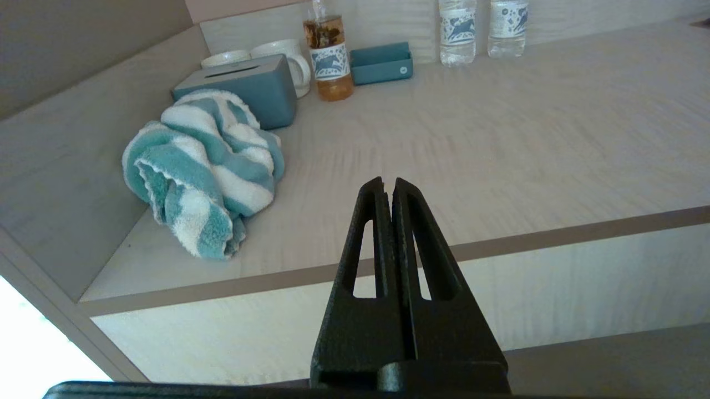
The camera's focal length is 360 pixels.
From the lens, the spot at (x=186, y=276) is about 324 millimetres away.
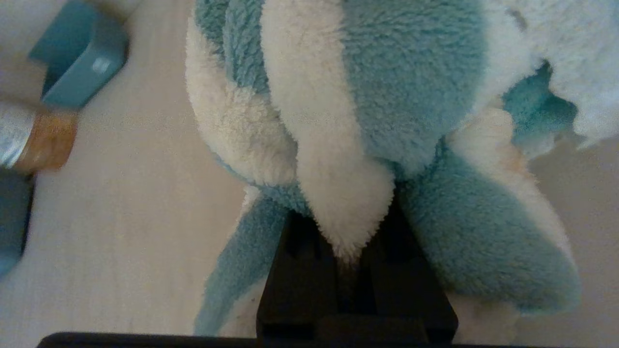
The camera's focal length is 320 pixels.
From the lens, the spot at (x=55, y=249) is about 382 millimetres away.
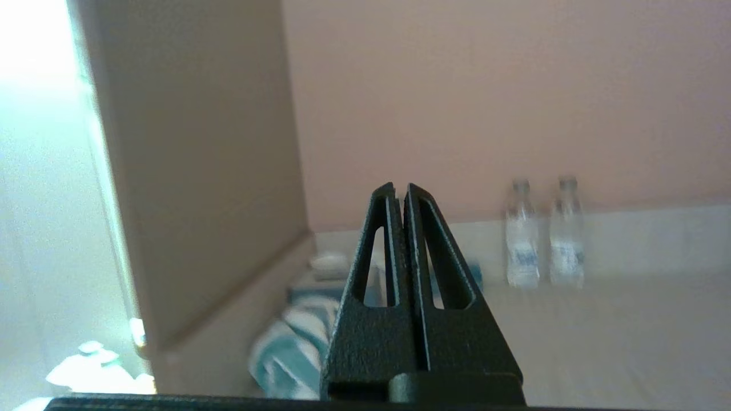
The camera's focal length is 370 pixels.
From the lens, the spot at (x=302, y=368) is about 462 millimetres away.
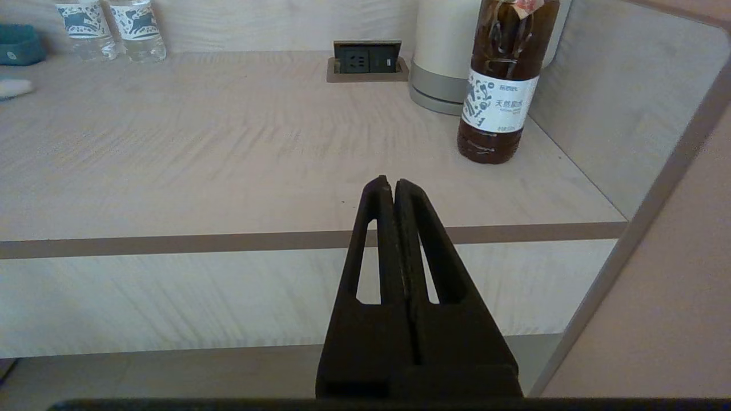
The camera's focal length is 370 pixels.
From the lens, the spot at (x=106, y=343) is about 423 millimetres away.
